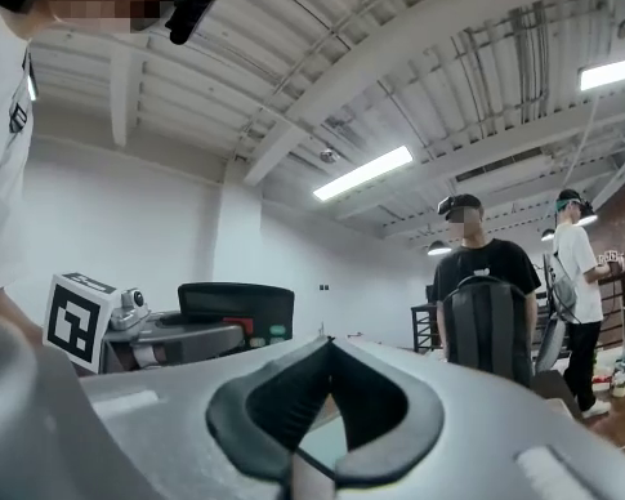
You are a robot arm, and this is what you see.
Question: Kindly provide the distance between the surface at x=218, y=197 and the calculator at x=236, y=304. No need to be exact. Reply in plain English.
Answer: Just about 9 feet.

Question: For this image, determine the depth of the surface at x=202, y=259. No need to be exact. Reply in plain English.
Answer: Estimated at 7 feet.

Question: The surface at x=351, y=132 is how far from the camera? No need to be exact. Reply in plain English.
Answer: It's roughly 7 feet from the lens.

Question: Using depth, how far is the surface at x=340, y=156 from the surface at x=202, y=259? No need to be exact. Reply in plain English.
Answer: About 6 feet apart.

